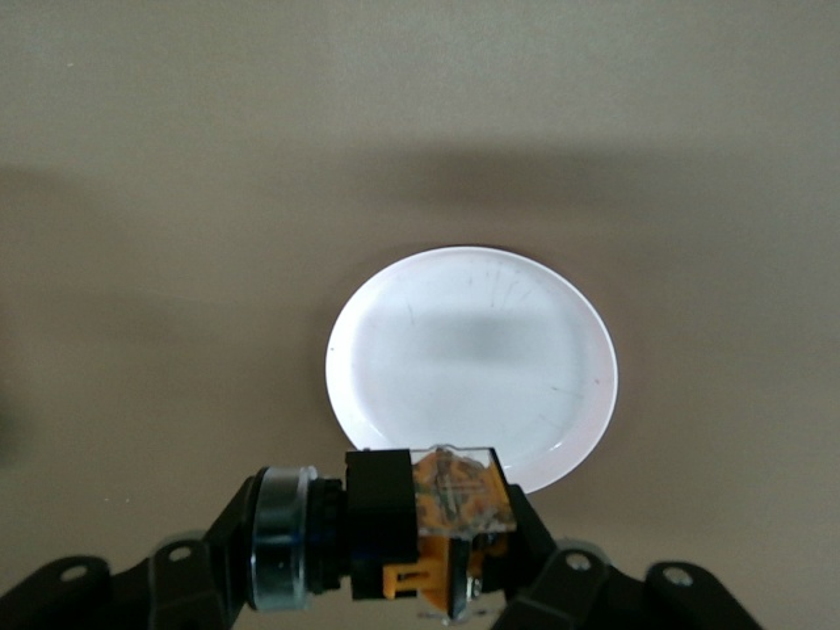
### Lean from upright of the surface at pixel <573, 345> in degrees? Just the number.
77

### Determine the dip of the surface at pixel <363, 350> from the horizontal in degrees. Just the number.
16

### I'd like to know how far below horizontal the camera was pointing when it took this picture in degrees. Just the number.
66

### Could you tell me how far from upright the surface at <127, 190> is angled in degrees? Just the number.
90

